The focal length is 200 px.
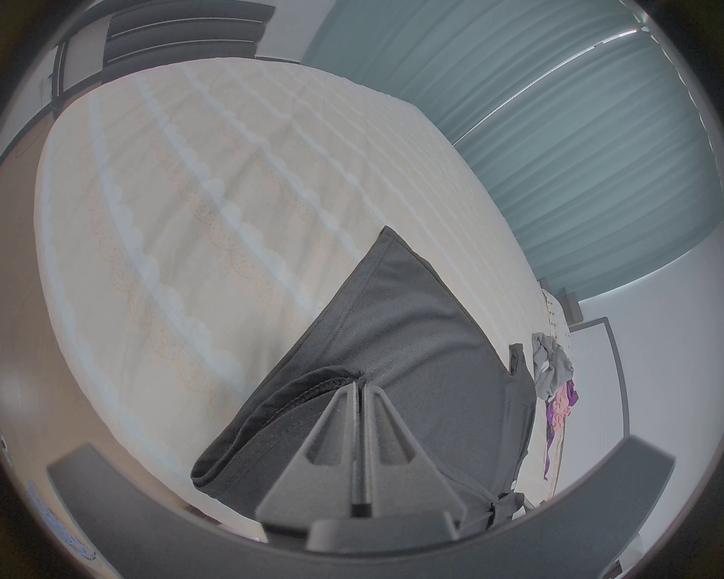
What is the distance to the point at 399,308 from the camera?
197 millimetres

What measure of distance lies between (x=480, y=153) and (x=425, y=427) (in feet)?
5.227

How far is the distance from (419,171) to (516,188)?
1.258 meters

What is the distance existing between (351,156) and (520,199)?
4.915 ft

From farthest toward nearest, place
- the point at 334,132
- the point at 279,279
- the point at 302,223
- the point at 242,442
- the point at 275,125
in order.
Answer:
the point at 334,132, the point at 275,125, the point at 302,223, the point at 279,279, the point at 242,442

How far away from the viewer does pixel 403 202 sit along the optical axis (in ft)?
0.956

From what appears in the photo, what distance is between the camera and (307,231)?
17.4 cm

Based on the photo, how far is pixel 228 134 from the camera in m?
0.153

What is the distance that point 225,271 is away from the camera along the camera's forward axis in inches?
4.89

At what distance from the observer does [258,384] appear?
0.114 m

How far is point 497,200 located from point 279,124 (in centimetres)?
155.1

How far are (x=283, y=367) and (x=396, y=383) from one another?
10.2 centimetres

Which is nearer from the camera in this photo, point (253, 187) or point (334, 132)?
point (253, 187)

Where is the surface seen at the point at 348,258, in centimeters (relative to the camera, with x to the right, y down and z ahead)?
(-1.2, -3.1, 19.1)

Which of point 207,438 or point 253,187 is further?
point 253,187

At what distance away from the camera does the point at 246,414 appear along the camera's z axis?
0.101 meters

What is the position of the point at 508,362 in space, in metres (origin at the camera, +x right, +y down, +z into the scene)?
(0.323, 0.157, 0.348)

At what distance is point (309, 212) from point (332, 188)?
2.05 inches

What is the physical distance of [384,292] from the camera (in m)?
0.194

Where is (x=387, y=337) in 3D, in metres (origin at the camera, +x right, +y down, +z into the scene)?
(0.026, 0.044, 0.178)

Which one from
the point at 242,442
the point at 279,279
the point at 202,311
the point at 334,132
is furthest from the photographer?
the point at 334,132

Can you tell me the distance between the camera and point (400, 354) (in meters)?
0.180

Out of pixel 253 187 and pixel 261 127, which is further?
pixel 261 127
